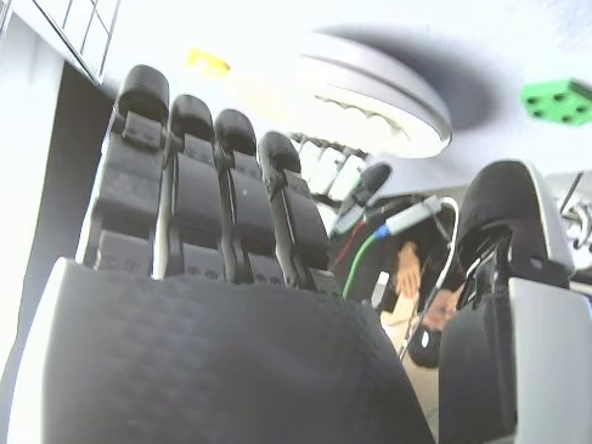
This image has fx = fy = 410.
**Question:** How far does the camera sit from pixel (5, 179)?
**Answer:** 62.7 cm.

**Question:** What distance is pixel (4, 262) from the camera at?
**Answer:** 62.8 cm.

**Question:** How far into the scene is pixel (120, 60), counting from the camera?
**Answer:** 61.2 cm.

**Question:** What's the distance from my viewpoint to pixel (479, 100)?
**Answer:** 32.7 cm.

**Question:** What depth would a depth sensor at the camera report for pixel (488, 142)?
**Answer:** 40.5 cm.

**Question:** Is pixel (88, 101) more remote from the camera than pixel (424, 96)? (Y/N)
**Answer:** Y.

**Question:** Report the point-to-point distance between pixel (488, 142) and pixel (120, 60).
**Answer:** 50.5 cm.

